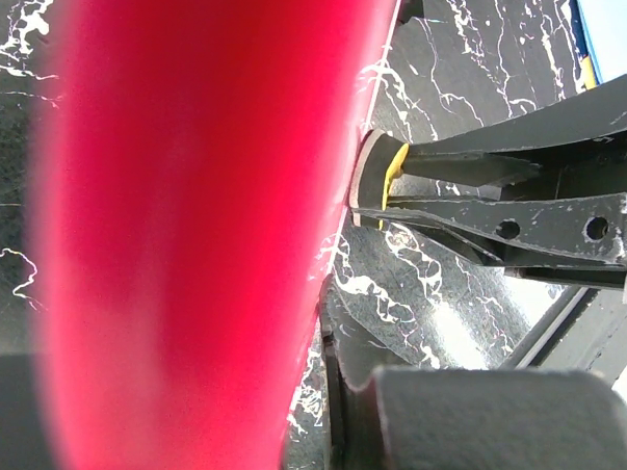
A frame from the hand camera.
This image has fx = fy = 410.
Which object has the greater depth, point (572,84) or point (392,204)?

Point (572,84).

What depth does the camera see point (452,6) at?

Approx. 350 mm.

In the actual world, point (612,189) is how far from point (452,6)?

Approx. 273 mm.

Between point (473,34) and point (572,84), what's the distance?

Approx. 152 mm.

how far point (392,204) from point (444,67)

Approx. 214 mm.

